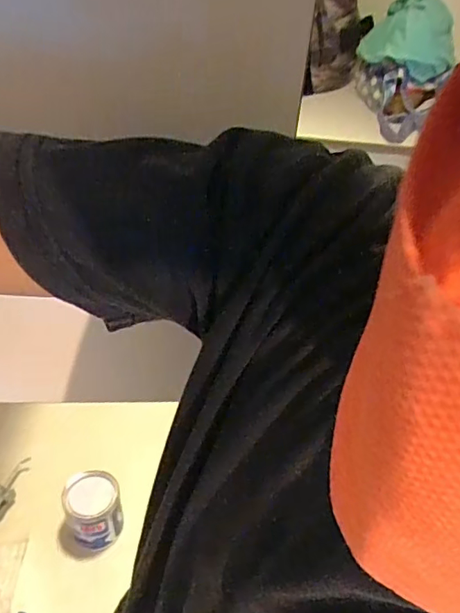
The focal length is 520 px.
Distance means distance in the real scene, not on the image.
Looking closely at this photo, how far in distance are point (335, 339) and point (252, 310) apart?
41 millimetres

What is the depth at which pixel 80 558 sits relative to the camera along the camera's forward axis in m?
0.988

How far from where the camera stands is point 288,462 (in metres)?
0.214

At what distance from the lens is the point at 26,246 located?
220 mm

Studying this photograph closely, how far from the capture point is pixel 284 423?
220mm

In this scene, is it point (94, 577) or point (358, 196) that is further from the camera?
point (94, 577)

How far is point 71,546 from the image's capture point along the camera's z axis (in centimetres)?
99.3

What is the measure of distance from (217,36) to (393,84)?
92.2cm

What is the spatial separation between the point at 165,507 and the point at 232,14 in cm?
33.0

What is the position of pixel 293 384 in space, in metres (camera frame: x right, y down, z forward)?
(0.028, 0.033, 0.221)

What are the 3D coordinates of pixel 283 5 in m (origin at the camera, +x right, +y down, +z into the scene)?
(0.040, -0.222, 0.401)

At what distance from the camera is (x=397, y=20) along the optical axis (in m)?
1.202

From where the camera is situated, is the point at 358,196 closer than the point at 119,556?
Yes

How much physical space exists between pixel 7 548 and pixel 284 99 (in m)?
0.922

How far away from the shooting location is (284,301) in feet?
0.757

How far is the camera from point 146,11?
1.154ft

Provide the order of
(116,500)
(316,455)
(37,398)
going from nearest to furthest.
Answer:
1. (316,455)
2. (37,398)
3. (116,500)

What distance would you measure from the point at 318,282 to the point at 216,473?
10.6 cm

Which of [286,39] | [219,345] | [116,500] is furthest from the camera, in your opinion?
[116,500]

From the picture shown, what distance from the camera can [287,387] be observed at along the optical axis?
0.731 ft

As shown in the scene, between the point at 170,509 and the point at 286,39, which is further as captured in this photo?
the point at 286,39

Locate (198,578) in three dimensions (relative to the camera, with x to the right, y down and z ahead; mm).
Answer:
(-16, 141, 265)

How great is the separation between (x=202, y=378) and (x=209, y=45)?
0.265m
